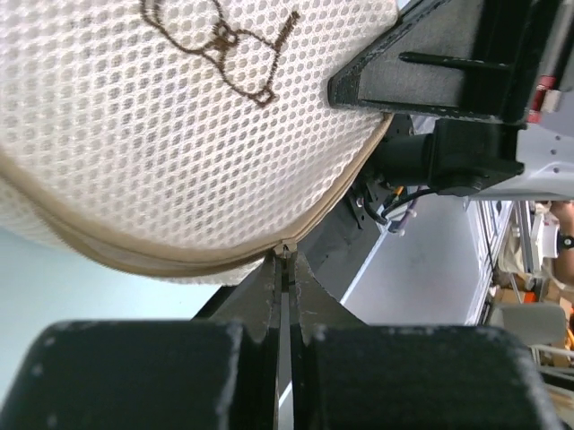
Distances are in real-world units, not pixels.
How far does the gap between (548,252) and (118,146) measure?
4.759 ft

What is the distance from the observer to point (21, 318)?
183 mm

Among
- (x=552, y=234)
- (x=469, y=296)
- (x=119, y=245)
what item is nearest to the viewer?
(x=119, y=245)

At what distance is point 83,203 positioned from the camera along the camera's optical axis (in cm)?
11.4

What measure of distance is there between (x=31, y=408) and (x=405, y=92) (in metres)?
0.166

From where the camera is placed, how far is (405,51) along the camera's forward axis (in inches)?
5.99

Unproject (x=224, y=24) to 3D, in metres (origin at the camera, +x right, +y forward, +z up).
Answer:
(-0.023, 0.124, 0.069)

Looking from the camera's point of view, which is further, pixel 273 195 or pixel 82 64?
pixel 273 195

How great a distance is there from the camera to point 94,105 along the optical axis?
108 mm

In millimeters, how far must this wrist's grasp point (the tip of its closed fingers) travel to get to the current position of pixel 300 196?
30

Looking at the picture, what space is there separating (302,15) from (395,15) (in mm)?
46

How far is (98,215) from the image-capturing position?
0.117 meters

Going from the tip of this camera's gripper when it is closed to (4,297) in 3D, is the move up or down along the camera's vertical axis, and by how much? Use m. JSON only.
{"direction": "down", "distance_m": 0.023}

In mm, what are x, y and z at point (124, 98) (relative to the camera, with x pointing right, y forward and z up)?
(-54, 113, 39)

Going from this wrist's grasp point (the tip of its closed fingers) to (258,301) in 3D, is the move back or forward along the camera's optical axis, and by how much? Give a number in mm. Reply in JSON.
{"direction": "back", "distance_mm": 58}

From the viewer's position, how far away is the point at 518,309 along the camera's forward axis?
2.643 metres

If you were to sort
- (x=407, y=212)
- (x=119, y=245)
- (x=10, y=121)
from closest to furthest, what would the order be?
(x=10, y=121)
(x=119, y=245)
(x=407, y=212)

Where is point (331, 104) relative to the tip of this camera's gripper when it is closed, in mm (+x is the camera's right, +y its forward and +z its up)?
(21, 10, 69)

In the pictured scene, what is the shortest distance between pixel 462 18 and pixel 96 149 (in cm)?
15.8

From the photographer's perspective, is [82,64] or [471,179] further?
[471,179]

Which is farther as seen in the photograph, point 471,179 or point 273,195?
point 471,179

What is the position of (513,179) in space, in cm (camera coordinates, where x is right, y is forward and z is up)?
(22.2, 34.6, 3.8)

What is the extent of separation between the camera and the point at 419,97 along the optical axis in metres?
0.161

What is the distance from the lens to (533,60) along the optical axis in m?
0.147

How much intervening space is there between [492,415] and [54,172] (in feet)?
0.401

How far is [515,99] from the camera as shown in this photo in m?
0.154

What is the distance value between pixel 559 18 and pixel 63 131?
18.8 cm
